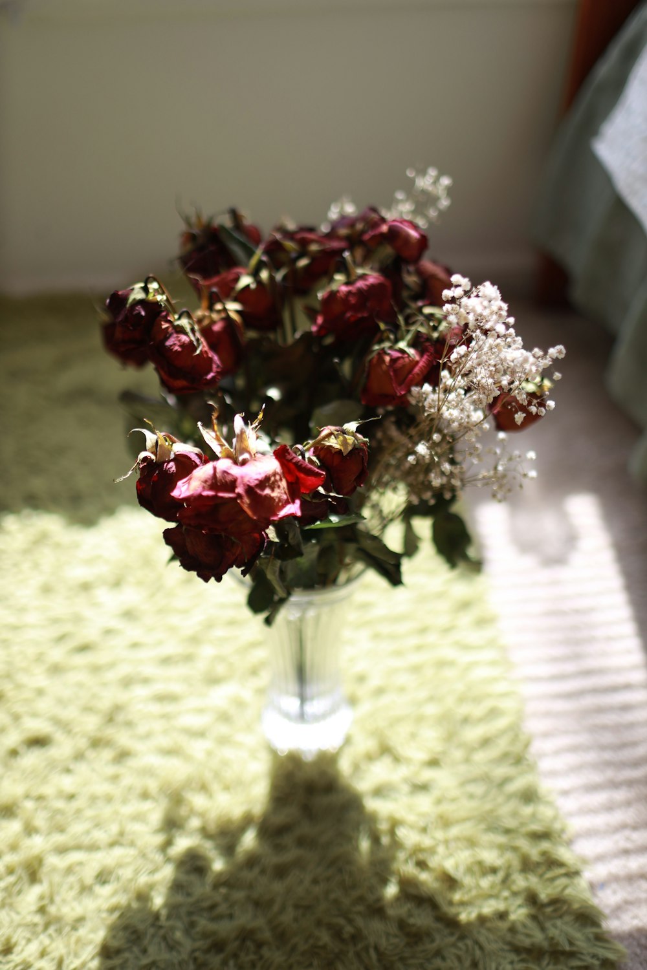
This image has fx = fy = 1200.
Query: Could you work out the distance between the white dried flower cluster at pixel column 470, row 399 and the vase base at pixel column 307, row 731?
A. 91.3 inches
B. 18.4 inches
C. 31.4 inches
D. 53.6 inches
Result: B.
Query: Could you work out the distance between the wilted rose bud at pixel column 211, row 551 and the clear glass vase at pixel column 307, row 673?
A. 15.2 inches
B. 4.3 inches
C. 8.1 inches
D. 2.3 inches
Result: A.
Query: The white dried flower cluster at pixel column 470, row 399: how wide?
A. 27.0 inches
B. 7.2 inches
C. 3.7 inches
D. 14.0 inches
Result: C.
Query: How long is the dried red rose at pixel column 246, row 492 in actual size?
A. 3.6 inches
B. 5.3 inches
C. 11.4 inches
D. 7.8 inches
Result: A.
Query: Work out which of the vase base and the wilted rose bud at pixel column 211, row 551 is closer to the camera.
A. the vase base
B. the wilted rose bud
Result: B.
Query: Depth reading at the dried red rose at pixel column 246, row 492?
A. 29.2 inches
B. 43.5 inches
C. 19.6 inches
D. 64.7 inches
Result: A.
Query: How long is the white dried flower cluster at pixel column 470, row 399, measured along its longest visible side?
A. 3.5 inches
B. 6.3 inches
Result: B.
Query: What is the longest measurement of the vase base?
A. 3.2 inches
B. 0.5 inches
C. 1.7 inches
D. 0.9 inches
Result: A.
